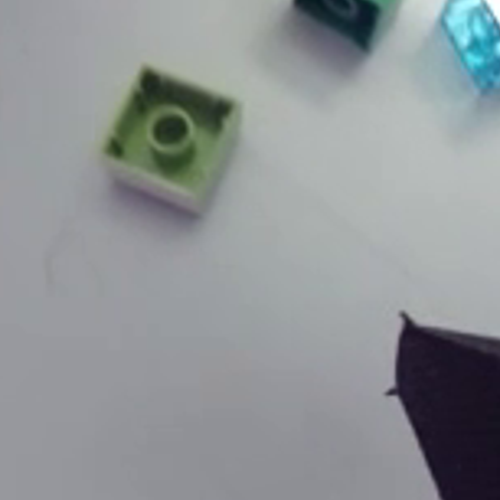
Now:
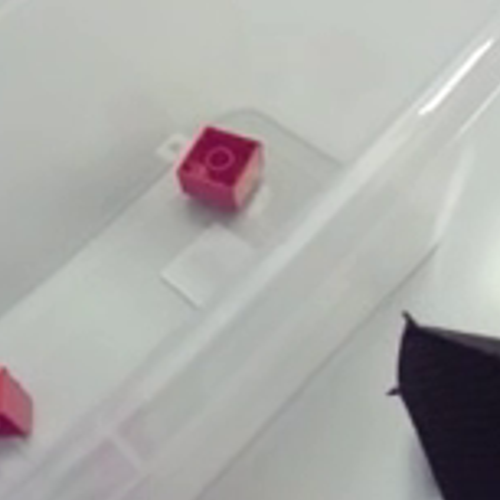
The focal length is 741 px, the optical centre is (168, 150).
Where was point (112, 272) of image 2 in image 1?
out of view
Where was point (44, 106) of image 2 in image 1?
out of view
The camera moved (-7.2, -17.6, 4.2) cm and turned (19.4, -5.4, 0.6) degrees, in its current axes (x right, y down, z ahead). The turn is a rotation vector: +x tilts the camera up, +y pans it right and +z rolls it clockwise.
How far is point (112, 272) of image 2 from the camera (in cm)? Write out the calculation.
In image 1: out of view, so can't triangulate
Depth: about 35.9 cm
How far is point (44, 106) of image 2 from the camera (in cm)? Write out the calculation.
In image 1: out of view, so can't triangulate
Depth: about 31.8 cm
